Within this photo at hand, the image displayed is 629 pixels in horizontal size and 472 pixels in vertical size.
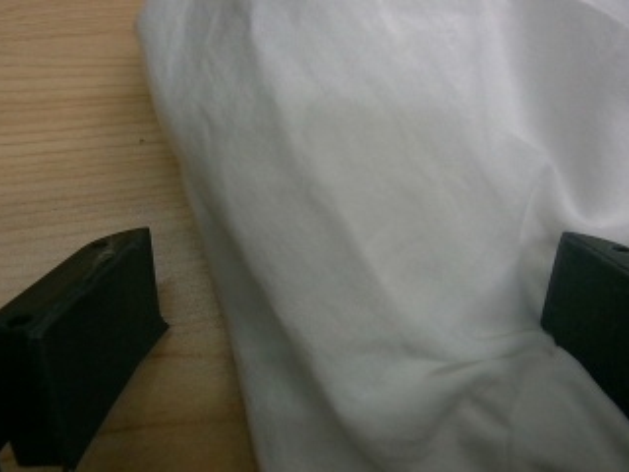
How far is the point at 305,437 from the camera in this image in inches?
3.27

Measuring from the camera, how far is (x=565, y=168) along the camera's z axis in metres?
0.129

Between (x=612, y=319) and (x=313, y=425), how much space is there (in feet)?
0.200

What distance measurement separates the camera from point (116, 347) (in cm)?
7.2

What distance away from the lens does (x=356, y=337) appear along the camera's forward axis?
0.092 meters

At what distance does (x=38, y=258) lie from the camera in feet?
0.325

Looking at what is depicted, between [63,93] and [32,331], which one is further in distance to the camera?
[63,93]

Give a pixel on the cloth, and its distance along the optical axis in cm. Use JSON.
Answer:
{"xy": [405, 195], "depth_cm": 10.9}

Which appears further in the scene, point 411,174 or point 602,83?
point 602,83

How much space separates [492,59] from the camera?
140 mm

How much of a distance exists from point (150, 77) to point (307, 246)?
0.201ft

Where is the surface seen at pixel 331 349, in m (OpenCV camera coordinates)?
(0.003, 0.024, 0.090)

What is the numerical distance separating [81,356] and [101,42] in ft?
0.350

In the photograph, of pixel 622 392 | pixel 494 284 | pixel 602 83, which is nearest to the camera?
pixel 622 392

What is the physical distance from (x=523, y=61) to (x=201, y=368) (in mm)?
140

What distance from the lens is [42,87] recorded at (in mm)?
119

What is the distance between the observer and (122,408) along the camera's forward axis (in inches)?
3.55

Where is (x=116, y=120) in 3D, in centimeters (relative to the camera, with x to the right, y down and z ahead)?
(-5.5, -3.2, 11.8)
